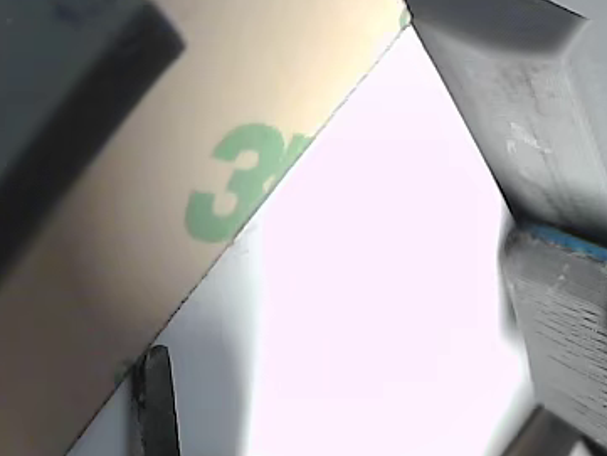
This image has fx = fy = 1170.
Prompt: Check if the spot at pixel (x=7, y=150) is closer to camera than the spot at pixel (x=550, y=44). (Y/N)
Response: Y

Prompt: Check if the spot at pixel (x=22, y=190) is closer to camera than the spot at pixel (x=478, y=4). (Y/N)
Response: Y

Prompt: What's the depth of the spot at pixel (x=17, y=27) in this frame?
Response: 7.2 cm

